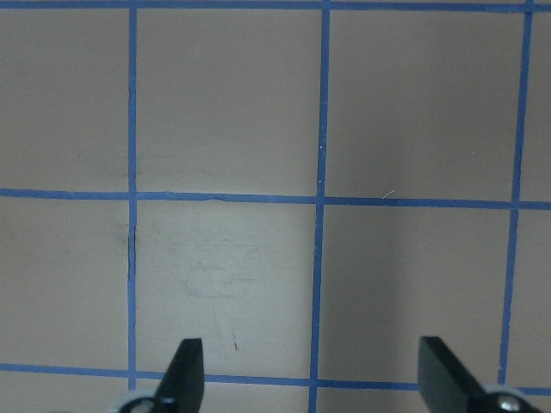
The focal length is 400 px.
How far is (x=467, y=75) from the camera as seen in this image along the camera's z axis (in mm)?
486

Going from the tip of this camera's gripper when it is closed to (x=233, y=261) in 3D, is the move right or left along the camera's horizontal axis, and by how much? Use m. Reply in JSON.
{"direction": "left", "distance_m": 0.071}

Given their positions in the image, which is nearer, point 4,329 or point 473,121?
point 473,121

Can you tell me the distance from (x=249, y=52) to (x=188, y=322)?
13.91 inches

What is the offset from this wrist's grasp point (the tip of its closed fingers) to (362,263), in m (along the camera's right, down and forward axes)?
(0.093, 0.015, 0.346)

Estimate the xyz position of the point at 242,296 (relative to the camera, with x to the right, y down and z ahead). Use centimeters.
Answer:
(-4.8, 11.7, 51.6)

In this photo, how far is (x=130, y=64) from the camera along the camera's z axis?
1.647ft

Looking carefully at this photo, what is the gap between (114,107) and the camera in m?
0.51

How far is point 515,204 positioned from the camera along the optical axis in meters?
0.49

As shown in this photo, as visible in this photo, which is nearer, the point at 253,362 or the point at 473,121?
the point at 473,121

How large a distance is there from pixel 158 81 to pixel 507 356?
0.56m

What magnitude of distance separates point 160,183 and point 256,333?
0.23 metres

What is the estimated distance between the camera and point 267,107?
0.50 meters

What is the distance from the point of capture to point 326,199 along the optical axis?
0.50 meters

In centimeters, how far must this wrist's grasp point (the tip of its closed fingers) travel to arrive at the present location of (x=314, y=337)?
37.4

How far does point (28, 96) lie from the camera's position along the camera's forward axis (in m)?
0.51

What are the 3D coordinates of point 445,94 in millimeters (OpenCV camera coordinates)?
(204, -137, 488)

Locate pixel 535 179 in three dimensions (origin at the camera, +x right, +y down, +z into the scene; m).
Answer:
(0.316, -0.033, 0.490)

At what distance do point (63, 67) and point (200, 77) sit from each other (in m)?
0.18

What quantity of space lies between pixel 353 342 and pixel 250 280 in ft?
0.51

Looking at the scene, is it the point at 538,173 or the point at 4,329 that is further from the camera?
the point at 4,329

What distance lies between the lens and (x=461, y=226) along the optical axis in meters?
0.50

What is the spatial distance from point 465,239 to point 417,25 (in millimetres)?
270

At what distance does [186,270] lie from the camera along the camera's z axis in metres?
0.52

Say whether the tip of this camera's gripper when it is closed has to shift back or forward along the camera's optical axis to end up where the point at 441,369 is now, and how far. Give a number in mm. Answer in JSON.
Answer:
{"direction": "back", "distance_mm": 35}
